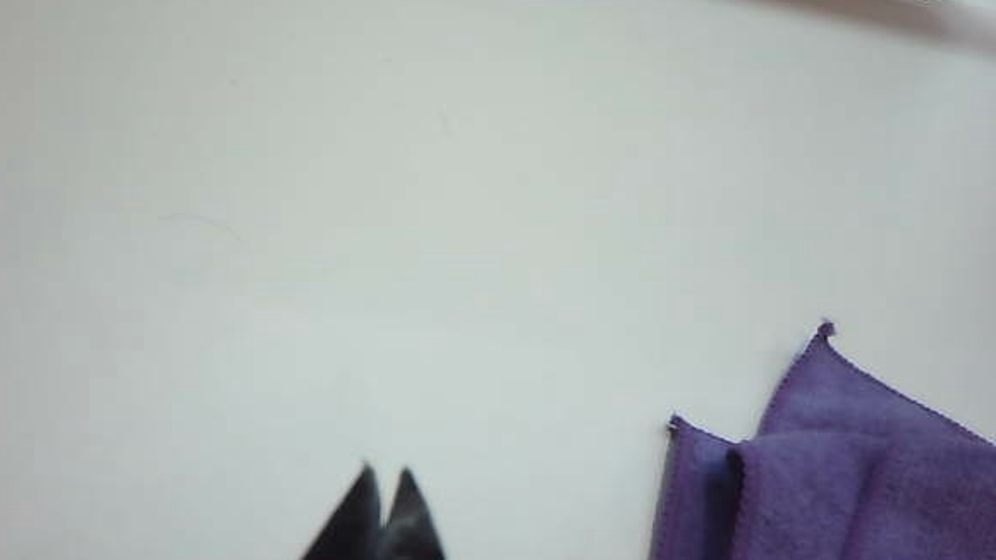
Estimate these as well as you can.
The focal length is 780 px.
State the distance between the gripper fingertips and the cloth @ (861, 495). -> 20.5 centimeters
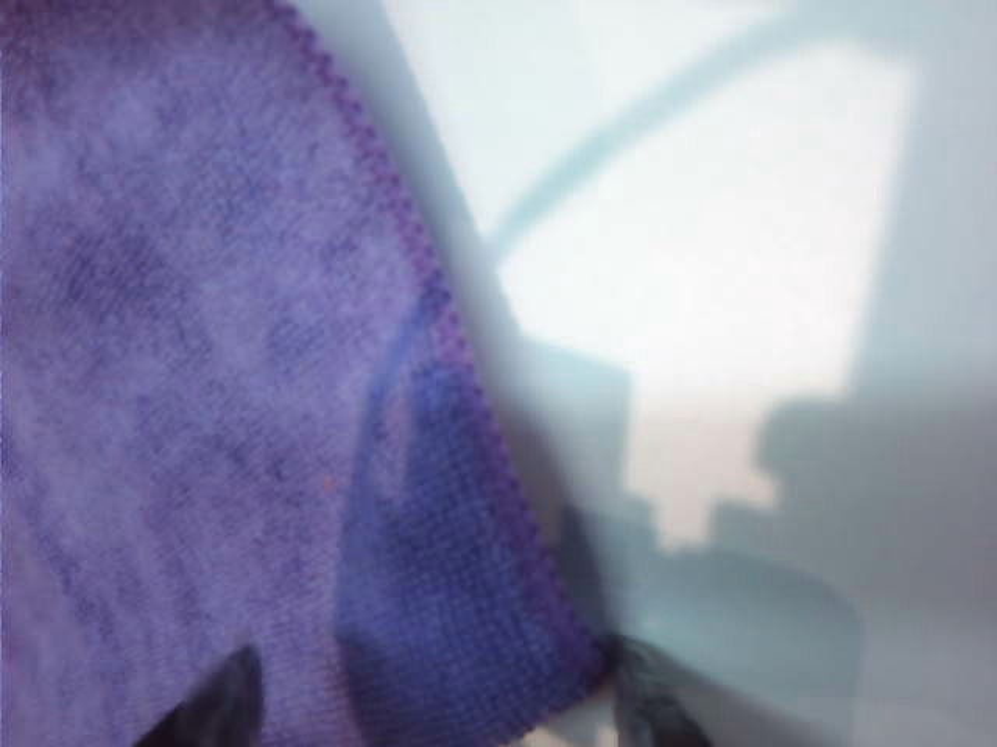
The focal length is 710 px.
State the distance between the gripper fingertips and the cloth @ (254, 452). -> 5.0 centimeters
